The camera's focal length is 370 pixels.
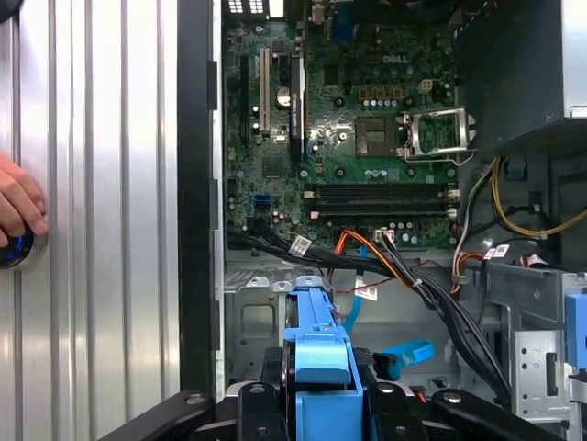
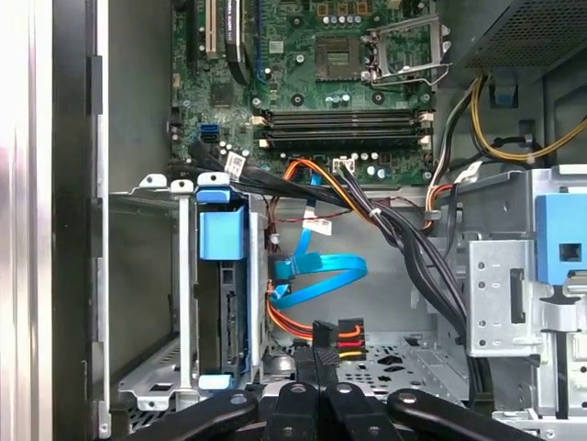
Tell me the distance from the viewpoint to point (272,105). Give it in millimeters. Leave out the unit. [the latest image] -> 339
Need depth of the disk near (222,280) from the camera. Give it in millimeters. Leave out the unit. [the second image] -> 202
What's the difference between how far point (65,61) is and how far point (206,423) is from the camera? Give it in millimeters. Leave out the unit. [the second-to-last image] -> 293
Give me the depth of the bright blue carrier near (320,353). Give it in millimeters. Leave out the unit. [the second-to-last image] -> 118
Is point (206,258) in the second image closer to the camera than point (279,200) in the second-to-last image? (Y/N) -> Y
